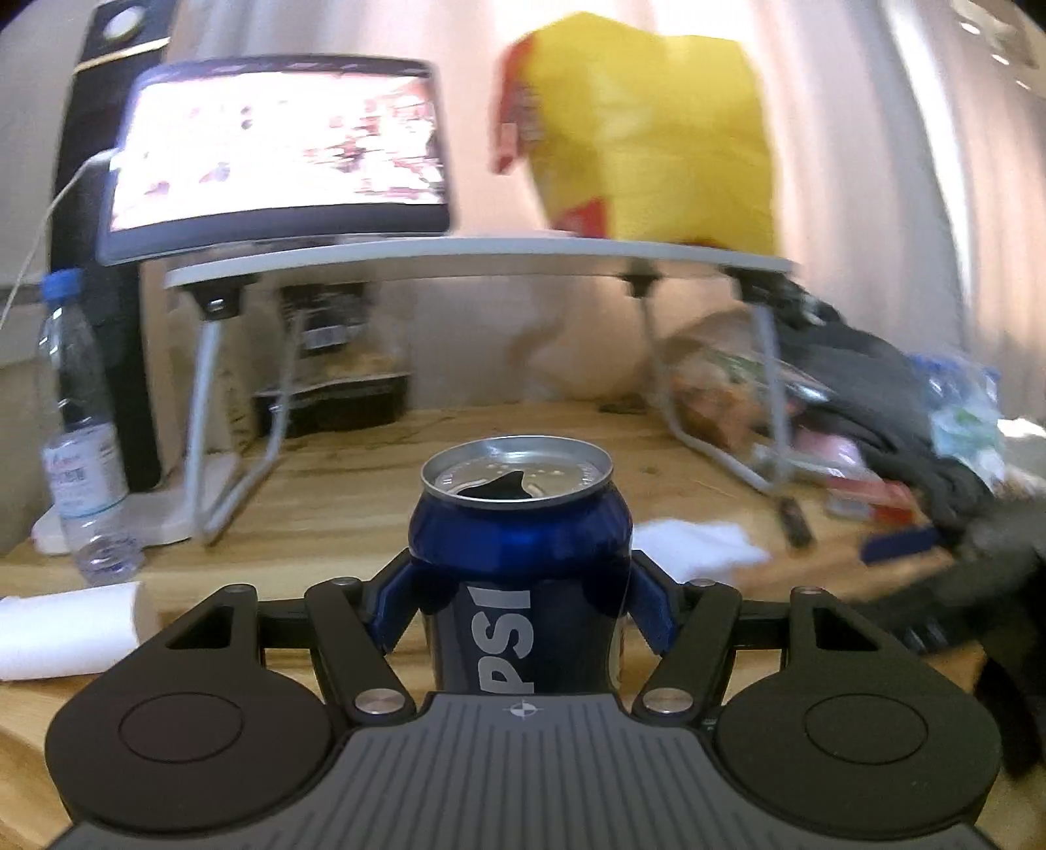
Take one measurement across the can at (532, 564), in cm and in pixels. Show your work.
Physical span ≈ 5.2 cm
Endpoints: (413, 564), (629, 564)
Apparent span = 629 - 413 = 216 px
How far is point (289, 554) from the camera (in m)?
0.32
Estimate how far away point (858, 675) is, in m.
0.06
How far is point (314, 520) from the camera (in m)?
0.38
